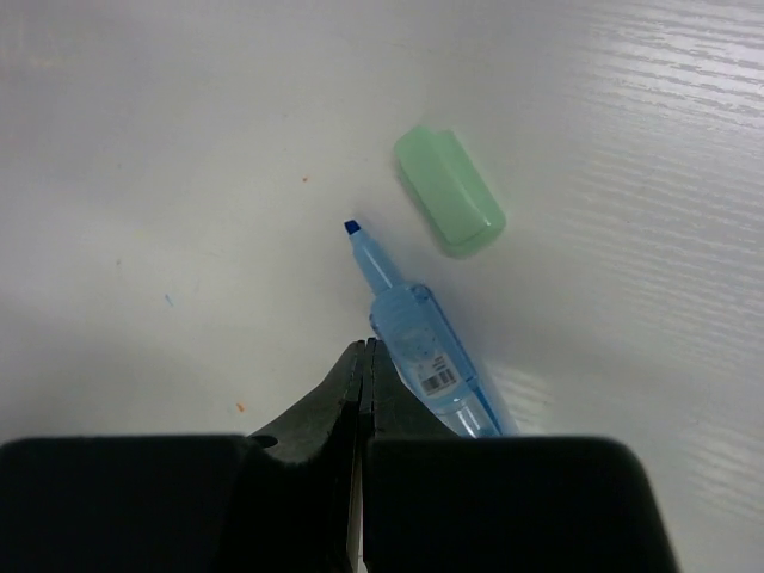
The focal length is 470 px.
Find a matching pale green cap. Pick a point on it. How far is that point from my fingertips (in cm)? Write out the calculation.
Where the fingertips would meet: pixel (367, 350), depth ~ 14.9 cm
Matching pale green cap: pixel (442, 179), depth ~ 16.1 cm
Forward = object depth - fingertip depth = 16.1 - 14.9 = 1.2 cm
Right of the fingertips ~ 2.5 cm
Down from the fingertips ~ -5.7 cm
Distance = sqrt(forward**2 + right**2 + down**2) = sqrt(1.2**2 + 2.5**2 + (-5.7)**2) = 6.3 cm
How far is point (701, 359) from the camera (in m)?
0.156
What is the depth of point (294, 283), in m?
0.207
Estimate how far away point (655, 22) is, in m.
0.143
